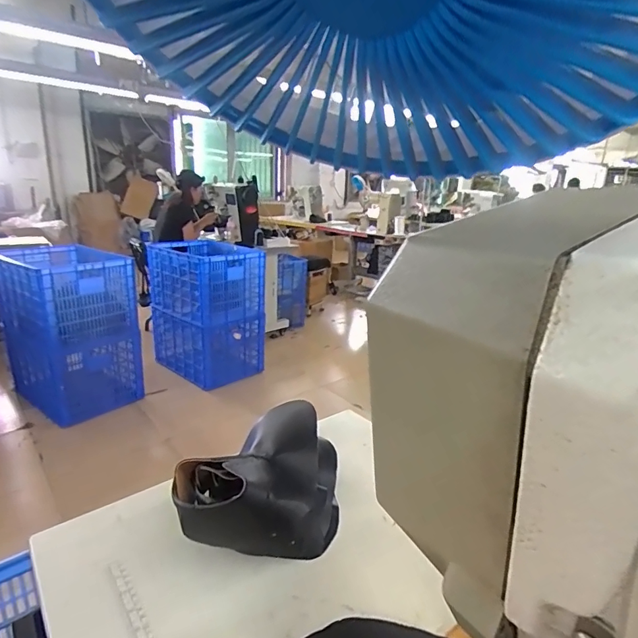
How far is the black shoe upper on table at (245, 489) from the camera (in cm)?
56.0
